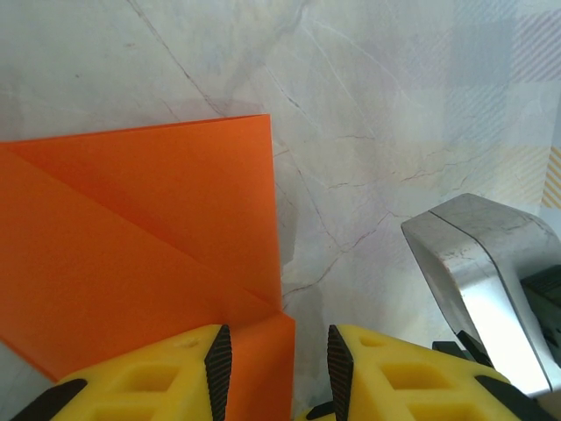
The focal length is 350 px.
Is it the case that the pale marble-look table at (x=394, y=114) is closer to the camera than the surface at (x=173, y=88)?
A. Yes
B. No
B
